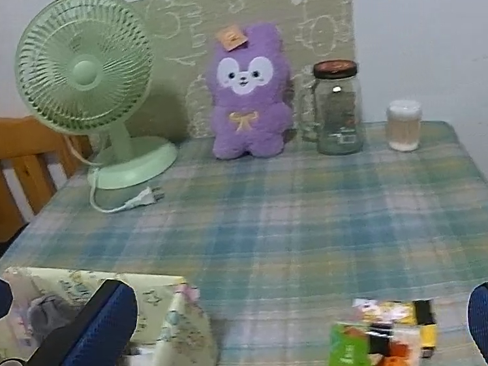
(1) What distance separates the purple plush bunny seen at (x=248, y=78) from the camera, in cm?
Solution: 63.6 cm or so.
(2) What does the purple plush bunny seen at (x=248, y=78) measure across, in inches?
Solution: Approximately 4.9 in.
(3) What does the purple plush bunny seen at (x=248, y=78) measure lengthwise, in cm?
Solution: 21.9 cm.
